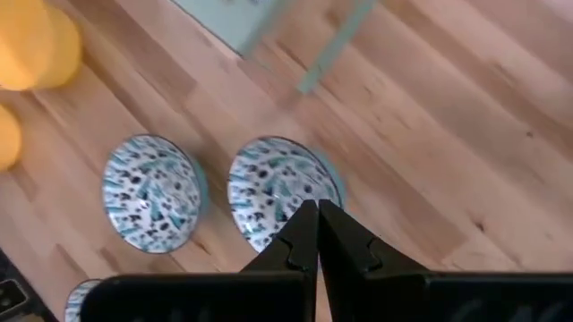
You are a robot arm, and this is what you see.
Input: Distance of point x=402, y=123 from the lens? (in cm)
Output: 27.5 cm
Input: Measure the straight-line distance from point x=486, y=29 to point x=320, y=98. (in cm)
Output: 15.5 cm
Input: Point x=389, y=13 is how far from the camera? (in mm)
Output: 269 mm
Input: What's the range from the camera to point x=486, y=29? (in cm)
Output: 24.9 cm
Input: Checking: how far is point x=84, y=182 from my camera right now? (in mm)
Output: 383 mm
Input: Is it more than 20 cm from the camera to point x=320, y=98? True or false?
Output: true
